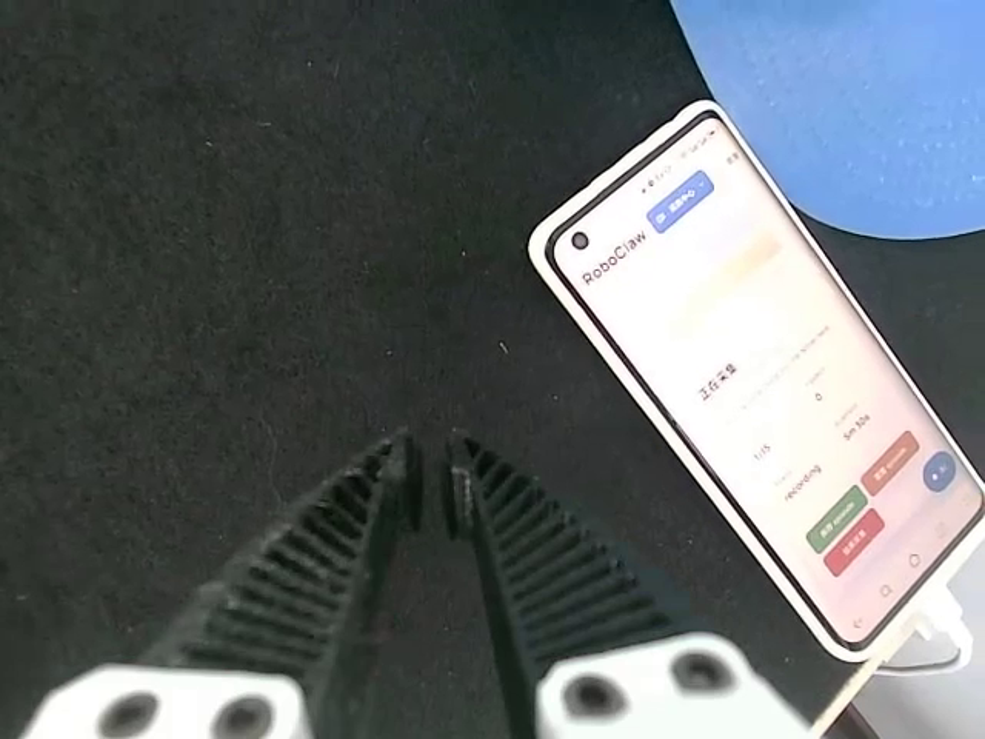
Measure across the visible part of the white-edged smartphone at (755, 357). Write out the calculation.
Real span ≈ 16.5 cm
Opposite edges: (612, 168), (933, 591)
Span in the image = √((933 - 612)² + (591 - 168)²) = 531 px
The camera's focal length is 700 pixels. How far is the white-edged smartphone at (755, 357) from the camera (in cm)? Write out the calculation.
Distance from the camera = focal length · real span / span in the image = 700 · 16.5 / 531 = 21.8 cm
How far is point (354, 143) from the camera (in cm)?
18.8
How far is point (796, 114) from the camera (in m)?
0.214
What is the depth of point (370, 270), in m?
0.187
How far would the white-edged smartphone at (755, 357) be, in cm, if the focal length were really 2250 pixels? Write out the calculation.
Distance from the camera = focal length · real span / span in the image = 2250 · 16.5 / 531 = 69.9 cm
